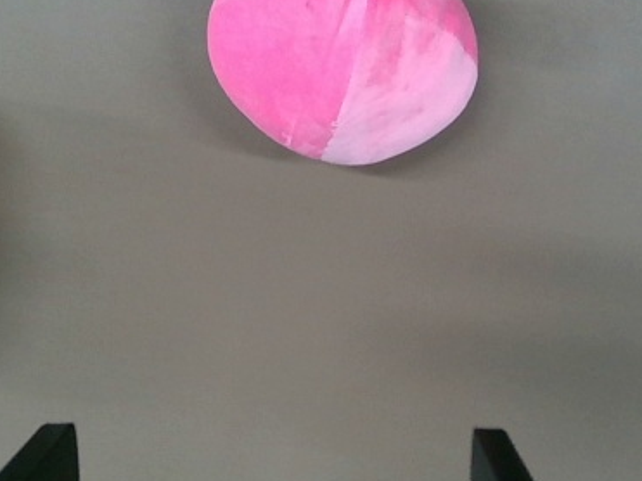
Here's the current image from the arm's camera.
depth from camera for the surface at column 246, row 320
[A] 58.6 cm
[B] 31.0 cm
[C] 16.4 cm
[A] 58.6 cm
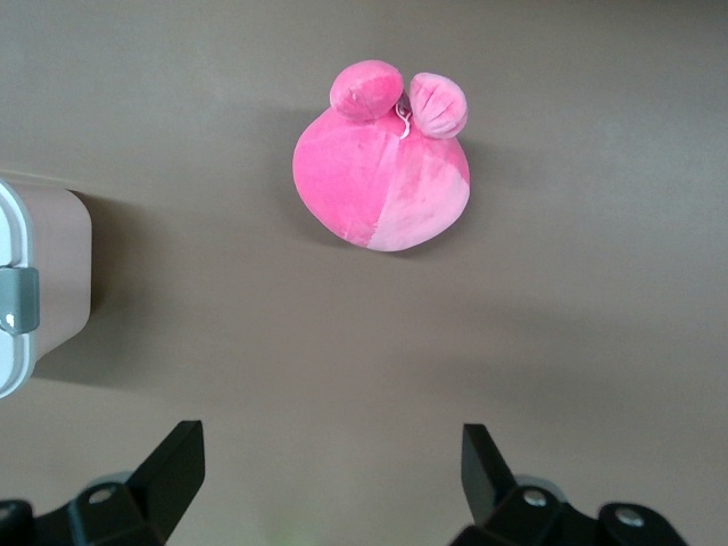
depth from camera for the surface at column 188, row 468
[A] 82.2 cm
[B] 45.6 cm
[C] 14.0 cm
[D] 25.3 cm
[C] 14.0 cm
